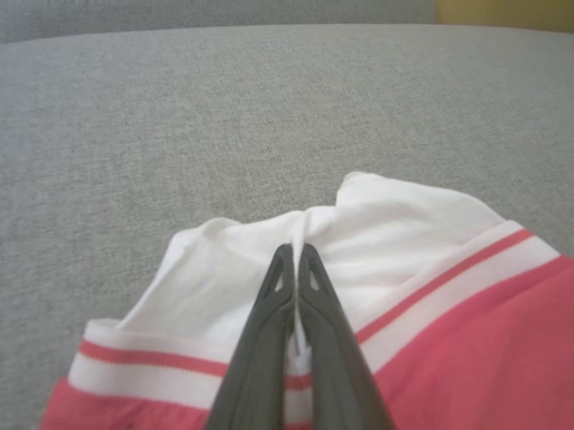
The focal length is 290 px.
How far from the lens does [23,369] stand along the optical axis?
0.269 feet

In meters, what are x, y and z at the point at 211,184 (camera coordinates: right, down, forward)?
(-0.031, -0.012, 0.123)

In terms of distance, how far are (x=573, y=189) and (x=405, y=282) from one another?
135 millimetres

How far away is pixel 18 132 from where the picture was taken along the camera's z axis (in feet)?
0.421

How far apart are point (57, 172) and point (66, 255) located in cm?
3.9

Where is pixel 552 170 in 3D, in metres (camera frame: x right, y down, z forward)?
(0.149, -0.025, 0.156)

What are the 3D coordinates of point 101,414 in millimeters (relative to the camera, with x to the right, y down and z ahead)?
(-49, 53, 74)

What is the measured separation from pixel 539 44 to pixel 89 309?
396 mm

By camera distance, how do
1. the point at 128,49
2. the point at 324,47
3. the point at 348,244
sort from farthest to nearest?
the point at 324,47
the point at 128,49
the point at 348,244

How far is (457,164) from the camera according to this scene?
14.7cm

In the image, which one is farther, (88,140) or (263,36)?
(263,36)

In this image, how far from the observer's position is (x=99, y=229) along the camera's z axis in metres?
0.107

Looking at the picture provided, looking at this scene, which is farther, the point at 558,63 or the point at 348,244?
the point at 558,63

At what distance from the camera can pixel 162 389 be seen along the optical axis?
8.0 centimetres

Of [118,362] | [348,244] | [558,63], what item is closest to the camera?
[118,362]

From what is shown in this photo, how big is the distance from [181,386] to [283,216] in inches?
2.41

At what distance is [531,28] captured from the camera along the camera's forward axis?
1.377 feet

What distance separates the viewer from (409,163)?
0.143 m

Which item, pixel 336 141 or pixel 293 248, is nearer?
pixel 293 248

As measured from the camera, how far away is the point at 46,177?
0.117 m

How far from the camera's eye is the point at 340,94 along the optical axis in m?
0.168

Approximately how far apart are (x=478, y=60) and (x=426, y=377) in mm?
241

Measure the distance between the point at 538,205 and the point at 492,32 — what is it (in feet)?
0.687
